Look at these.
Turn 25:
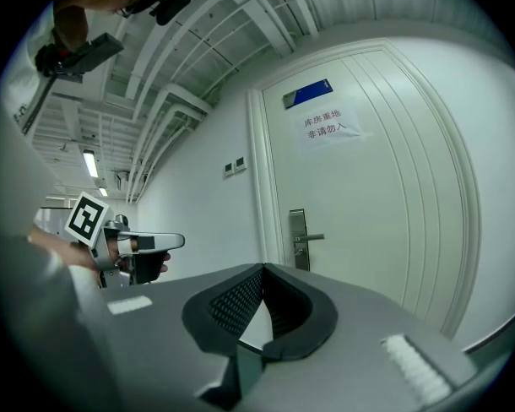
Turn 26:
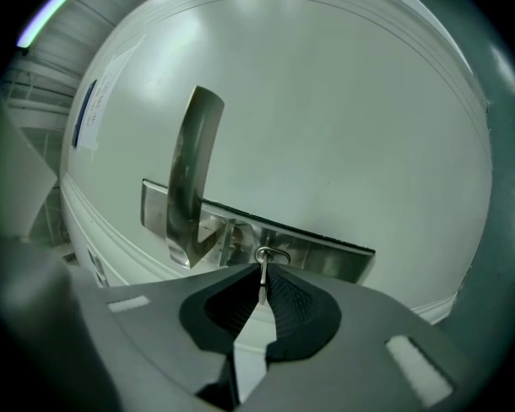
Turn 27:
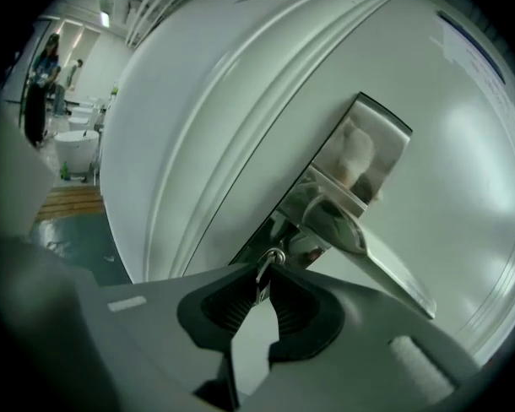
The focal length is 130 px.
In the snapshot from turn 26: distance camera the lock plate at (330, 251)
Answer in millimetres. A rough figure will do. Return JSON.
{"value_mm": 122}
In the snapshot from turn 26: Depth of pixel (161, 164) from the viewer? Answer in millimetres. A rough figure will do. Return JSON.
{"value_mm": 128}
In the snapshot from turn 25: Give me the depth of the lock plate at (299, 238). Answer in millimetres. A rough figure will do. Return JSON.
{"value_mm": 554}
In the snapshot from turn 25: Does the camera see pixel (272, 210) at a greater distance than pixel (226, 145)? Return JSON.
{"value": false}
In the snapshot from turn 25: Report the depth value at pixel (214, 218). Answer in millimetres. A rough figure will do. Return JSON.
{"value_mm": 939}
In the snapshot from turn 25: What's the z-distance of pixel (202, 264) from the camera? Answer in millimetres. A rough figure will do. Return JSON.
{"value_mm": 1047}
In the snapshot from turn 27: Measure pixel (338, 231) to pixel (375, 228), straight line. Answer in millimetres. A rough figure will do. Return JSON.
{"value_mm": 32}
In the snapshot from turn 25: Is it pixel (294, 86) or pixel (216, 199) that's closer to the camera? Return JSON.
{"value": "pixel (294, 86)"}
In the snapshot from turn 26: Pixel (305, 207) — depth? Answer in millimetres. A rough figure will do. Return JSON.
{"value_mm": 119}
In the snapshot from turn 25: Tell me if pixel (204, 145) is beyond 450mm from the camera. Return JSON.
{"value": true}
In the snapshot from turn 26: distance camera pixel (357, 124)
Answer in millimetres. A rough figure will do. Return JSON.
{"value_mm": 92}
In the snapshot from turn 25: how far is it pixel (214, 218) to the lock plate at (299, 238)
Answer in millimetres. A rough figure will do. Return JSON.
{"value_mm": 651}
